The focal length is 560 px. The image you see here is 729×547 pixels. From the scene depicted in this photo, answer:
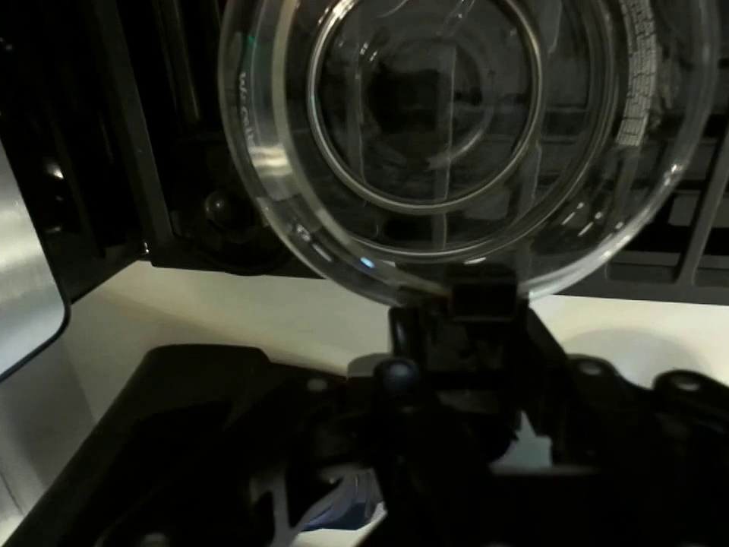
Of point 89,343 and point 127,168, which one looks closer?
point 127,168

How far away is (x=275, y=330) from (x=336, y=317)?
56 millimetres

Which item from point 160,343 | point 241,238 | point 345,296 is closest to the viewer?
point 241,238

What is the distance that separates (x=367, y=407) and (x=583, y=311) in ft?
1.059

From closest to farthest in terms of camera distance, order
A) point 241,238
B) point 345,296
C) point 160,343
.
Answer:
point 241,238
point 345,296
point 160,343

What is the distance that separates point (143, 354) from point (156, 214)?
17.1 centimetres

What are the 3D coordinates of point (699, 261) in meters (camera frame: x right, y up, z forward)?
(0.199, 0.007, 0.333)

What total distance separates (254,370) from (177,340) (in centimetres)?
8.0

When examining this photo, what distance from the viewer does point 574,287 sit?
359 mm

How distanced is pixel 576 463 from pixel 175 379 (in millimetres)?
405

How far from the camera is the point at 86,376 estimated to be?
20.96 inches

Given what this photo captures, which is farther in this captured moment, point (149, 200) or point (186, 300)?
point (186, 300)

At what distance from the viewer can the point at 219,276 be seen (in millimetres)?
445

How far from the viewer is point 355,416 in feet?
0.386

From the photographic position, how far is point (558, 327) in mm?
409

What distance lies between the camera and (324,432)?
0.113 meters

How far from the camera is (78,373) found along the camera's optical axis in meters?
0.532

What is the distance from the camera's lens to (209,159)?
34.8 centimetres

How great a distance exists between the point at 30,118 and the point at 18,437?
0.305 metres

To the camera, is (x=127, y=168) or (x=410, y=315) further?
(x=127, y=168)

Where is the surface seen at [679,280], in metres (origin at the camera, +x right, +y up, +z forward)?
(0.192, -0.004, 0.341)

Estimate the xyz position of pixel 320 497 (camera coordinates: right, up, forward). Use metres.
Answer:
(-0.009, -0.047, 0.118)

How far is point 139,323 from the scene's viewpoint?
48.5cm
